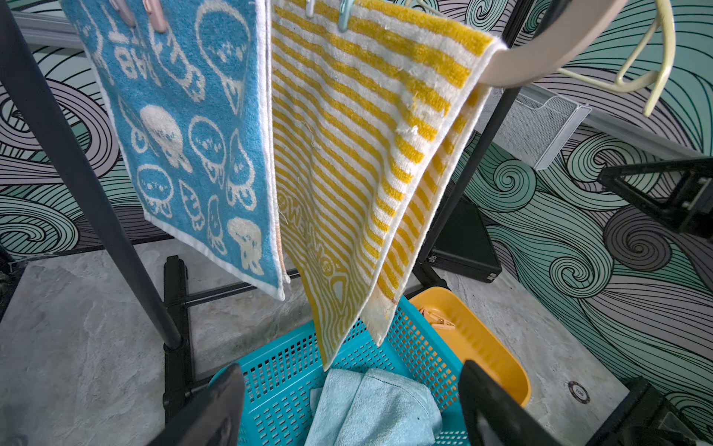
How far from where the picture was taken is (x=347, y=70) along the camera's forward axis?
0.203 m

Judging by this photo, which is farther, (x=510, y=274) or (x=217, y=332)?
(x=510, y=274)

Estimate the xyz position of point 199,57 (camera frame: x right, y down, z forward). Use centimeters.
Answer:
(-11.0, -11.6, 18.1)

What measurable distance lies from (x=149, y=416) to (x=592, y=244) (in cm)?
97.6

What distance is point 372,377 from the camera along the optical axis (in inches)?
17.12

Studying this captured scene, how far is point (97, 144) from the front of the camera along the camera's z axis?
464mm

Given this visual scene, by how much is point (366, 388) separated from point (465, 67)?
442 millimetres

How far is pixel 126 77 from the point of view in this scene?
232mm

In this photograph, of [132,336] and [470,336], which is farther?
[470,336]

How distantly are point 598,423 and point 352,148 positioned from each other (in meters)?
0.711

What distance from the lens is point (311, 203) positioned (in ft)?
1.079

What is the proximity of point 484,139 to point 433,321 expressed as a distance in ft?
1.246

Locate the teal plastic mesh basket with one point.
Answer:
[277, 380]

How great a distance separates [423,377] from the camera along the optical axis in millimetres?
470

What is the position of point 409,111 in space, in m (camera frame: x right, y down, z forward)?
(0.038, -0.071, 0.163)

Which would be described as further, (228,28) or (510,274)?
(510,274)

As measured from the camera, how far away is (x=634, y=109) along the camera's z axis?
0.528 meters

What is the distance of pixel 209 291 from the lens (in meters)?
0.511
